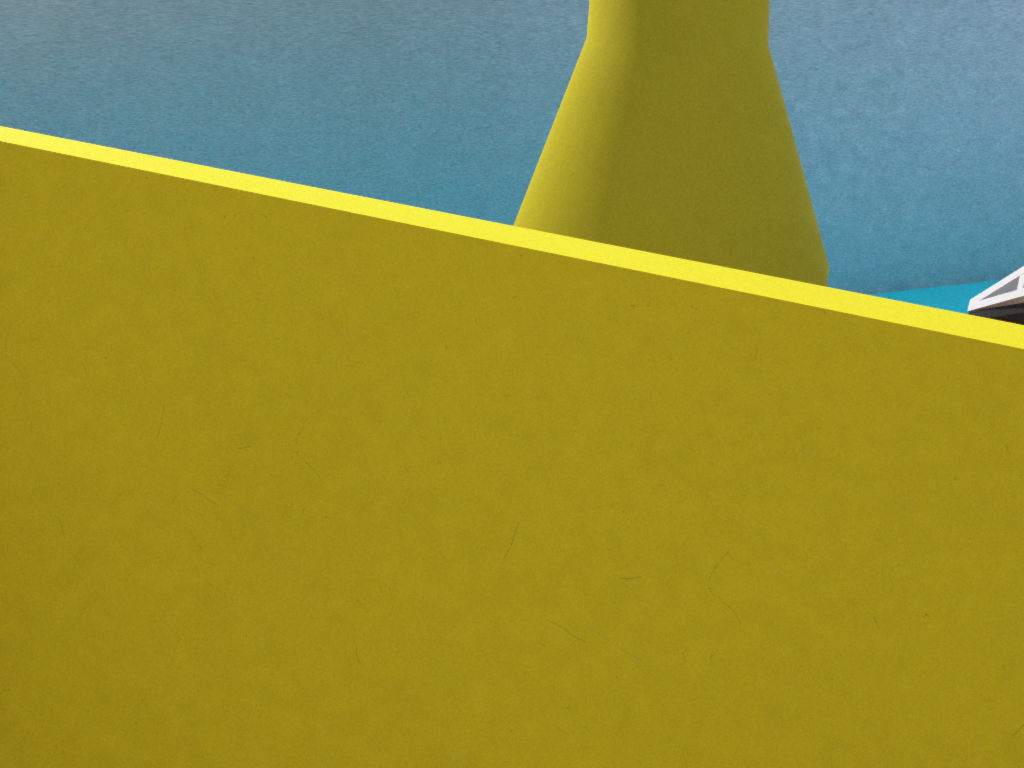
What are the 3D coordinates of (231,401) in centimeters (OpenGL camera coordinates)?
(-3.6, -0.2, -18.6)

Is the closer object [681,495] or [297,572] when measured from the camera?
[681,495]

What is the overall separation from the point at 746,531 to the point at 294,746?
0.268 feet

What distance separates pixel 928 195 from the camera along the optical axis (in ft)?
9.82

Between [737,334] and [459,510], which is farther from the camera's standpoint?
[459,510]

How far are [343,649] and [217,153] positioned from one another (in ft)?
7.56

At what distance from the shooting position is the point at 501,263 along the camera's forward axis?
0.15 metres

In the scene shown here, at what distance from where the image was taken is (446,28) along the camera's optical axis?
248.5 cm

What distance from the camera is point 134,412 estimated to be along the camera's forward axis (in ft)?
0.65

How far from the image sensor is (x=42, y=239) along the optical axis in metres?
0.20

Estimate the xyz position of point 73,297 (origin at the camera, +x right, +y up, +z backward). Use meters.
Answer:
(-0.060, 0.012, -0.200)

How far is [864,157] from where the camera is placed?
9.518 feet

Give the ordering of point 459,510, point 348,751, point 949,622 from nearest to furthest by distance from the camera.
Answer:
point 949,622 < point 459,510 < point 348,751

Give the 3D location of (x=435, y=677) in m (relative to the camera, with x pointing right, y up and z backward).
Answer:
(-0.009, -0.036, -0.178)

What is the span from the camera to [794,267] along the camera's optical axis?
253 mm

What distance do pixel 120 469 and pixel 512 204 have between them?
246.0 centimetres

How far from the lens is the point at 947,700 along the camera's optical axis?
13.7 cm

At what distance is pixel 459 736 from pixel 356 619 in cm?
1.9

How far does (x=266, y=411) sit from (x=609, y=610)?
0.05m

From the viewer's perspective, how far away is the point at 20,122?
2272 mm

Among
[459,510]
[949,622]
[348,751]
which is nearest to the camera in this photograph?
[949,622]

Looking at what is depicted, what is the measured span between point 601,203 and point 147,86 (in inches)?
86.90
